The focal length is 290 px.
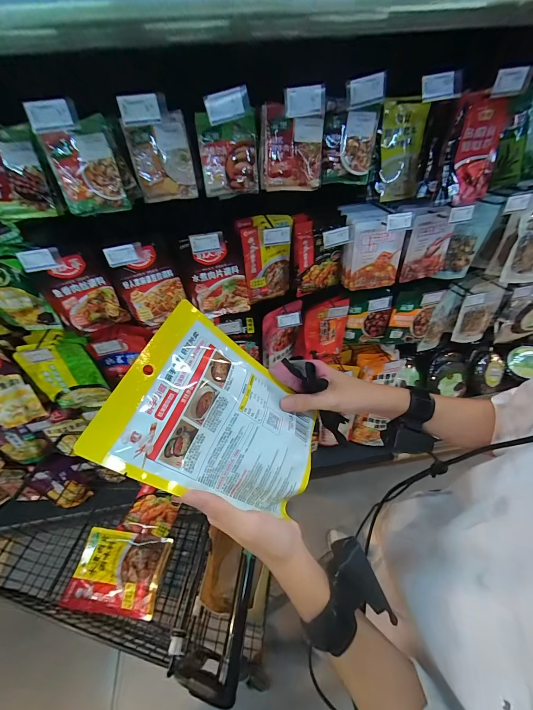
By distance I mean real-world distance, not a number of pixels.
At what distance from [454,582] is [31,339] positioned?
1.14 m

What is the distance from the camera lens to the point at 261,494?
1.014 feet

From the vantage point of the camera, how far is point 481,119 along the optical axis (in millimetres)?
651

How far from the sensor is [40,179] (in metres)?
0.60

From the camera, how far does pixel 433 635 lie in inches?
10.45

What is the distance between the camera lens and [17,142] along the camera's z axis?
566 millimetres

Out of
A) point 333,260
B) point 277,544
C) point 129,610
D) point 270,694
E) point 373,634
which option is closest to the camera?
point 277,544

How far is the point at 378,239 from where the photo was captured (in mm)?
817

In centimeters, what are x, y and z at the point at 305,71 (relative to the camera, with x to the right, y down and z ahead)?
(7.9, -57.1, 57.5)

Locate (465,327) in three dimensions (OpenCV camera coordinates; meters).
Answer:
(0.805, -0.110, 1.157)

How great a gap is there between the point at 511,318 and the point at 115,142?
145.2 centimetres

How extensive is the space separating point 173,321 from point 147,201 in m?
0.53

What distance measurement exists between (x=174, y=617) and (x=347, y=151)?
114.7 cm

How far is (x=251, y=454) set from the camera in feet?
1.01

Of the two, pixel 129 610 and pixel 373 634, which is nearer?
pixel 373 634

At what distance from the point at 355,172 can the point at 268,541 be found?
29.47 inches

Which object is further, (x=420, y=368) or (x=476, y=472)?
(x=420, y=368)

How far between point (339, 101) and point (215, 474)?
74.6 cm

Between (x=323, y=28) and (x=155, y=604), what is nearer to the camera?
(x=323, y=28)

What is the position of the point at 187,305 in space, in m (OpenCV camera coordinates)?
(-0.082, -0.052, 0.299)

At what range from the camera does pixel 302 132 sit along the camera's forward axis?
2.017 feet

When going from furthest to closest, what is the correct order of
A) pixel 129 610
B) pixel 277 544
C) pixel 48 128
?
1. pixel 129 610
2. pixel 48 128
3. pixel 277 544

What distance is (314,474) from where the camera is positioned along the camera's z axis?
1458mm
